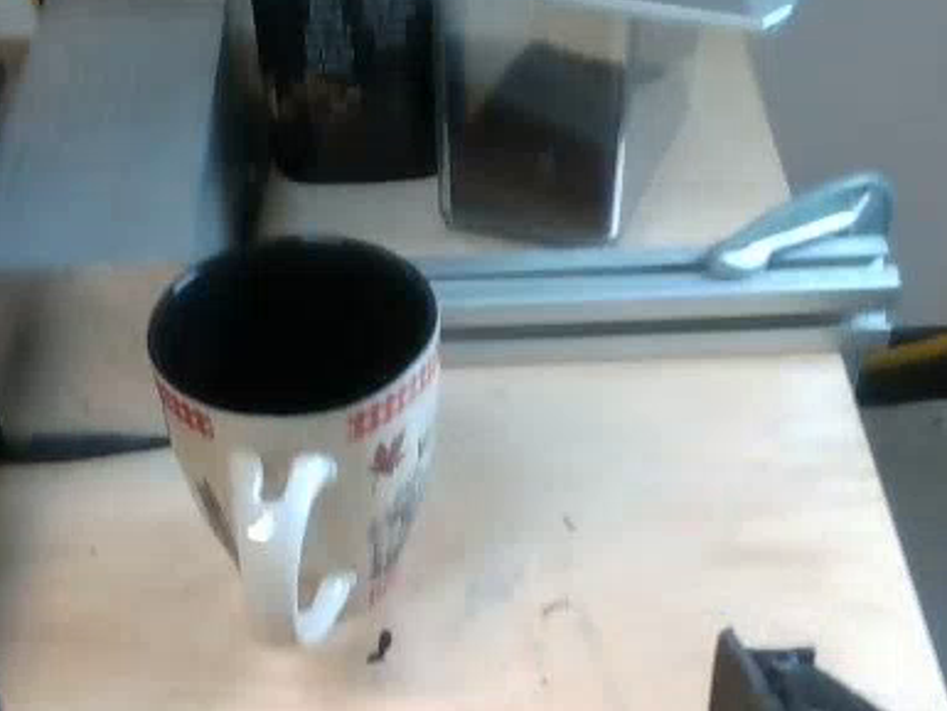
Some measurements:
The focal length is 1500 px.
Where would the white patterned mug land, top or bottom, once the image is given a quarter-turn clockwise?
top
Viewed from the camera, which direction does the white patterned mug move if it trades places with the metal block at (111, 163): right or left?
left
